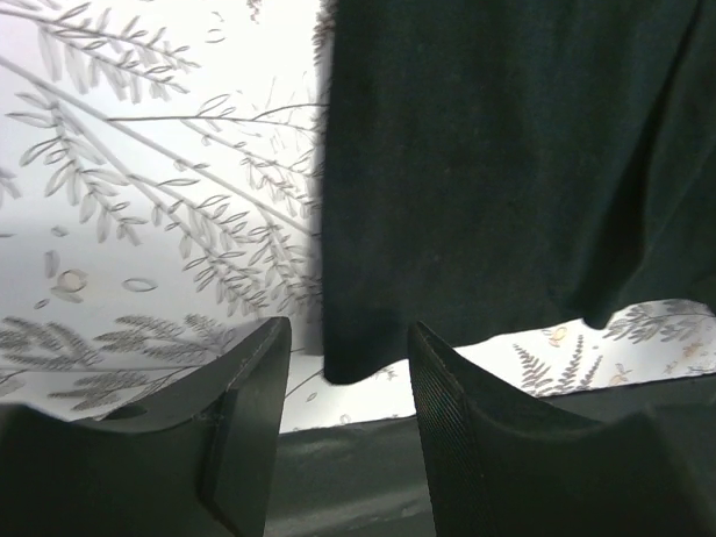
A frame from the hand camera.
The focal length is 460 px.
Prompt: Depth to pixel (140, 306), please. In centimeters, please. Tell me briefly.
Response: It's roughly 12.8cm from the lens.

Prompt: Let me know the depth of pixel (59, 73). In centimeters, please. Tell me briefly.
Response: The depth is 9.9cm.

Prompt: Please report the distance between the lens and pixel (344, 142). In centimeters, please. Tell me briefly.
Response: I'd say 13.2cm.

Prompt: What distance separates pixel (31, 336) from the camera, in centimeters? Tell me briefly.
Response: Around 11.9cm.

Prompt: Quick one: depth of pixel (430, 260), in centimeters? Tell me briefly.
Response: Roughly 16.4cm.

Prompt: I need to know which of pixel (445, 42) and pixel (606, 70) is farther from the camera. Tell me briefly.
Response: It's pixel (606, 70).

